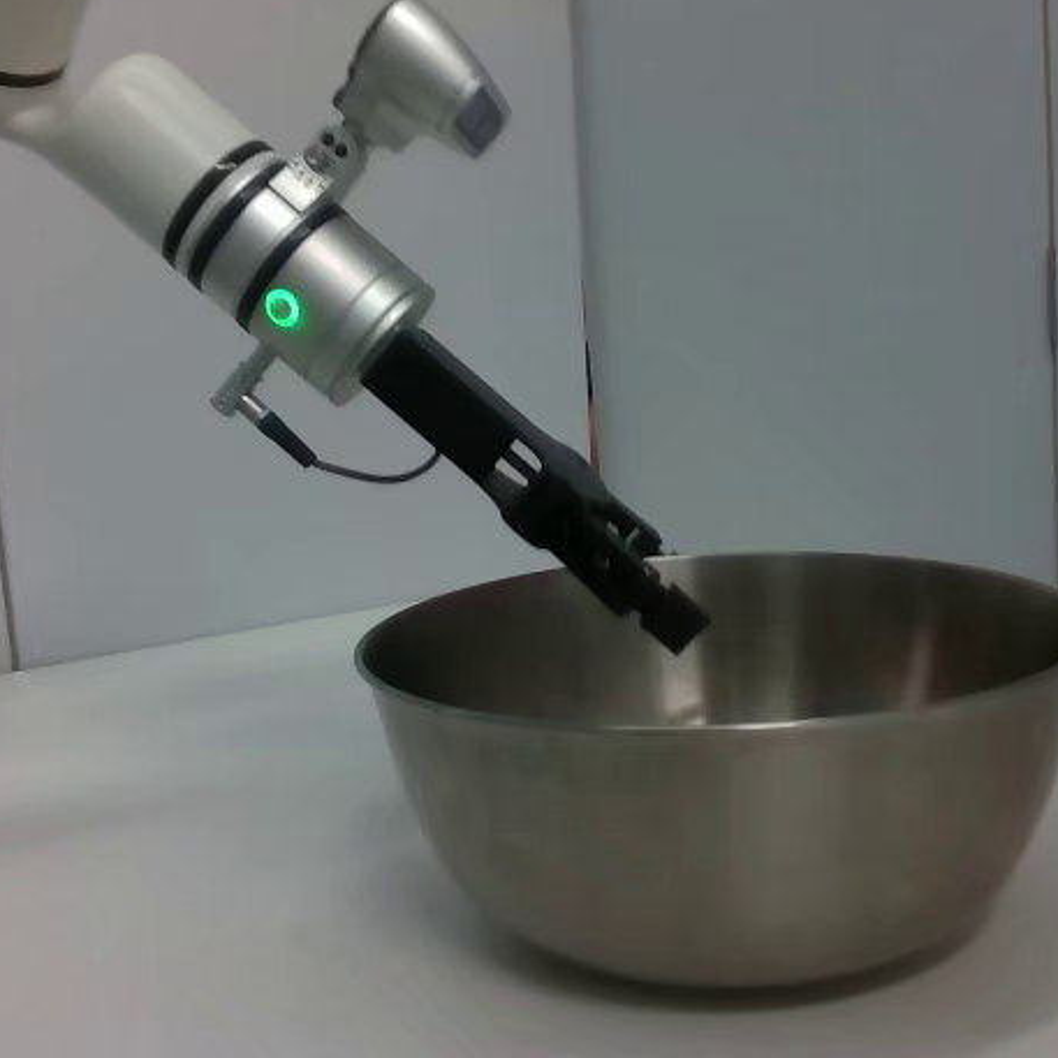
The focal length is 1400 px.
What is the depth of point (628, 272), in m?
0.942
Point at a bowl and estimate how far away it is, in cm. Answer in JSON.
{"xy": [748, 802], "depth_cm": 33.6}
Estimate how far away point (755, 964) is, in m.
0.362
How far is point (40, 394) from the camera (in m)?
0.812
